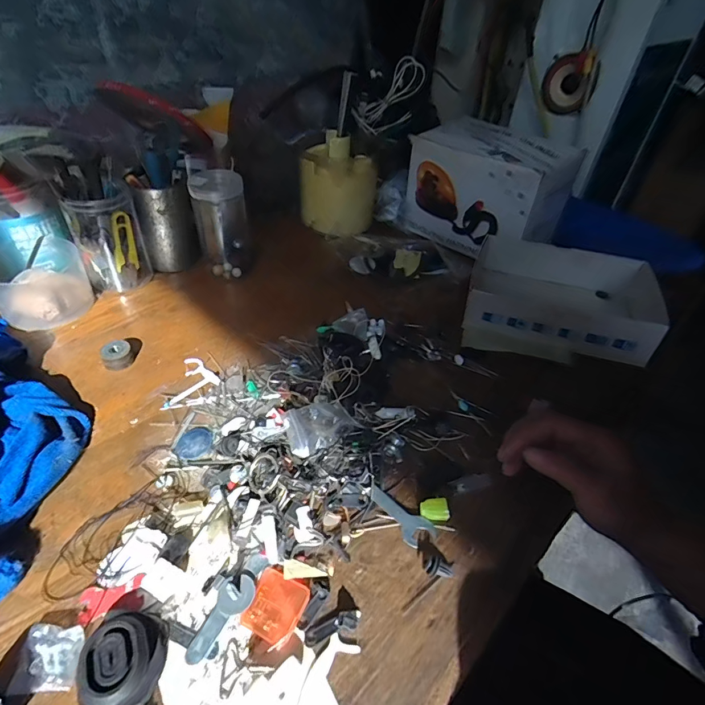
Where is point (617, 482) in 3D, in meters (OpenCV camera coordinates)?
(0.184, 0.090, 0.285)

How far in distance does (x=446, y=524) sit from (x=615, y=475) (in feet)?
0.407

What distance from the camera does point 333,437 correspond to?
35.7 cm

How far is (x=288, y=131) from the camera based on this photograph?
752mm

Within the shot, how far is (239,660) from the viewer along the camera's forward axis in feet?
0.807

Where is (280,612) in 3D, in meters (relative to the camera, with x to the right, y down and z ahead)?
(-0.046, 0.166, 0.263)

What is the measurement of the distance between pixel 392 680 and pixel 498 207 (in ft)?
1.732

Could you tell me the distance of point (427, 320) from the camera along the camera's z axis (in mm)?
502

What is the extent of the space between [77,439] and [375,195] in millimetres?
523

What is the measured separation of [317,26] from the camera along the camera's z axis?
2.402 feet

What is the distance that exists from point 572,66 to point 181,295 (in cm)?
63.3

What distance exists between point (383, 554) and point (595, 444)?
0.174 m

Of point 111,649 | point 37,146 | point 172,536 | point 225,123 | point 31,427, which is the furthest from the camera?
point 225,123

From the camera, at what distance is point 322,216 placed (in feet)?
2.071

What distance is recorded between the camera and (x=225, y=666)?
0.801 ft

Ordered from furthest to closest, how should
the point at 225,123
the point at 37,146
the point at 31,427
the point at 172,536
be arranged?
1. the point at 225,123
2. the point at 37,146
3. the point at 31,427
4. the point at 172,536

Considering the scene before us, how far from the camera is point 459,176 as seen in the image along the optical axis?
1.865 feet

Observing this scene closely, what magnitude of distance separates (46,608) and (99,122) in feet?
1.930

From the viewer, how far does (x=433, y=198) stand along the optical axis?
0.619 meters

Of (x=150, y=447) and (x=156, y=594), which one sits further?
(x=150, y=447)

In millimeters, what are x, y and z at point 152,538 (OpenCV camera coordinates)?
(-141, 132, 291)

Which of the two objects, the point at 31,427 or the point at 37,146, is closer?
the point at 31,427
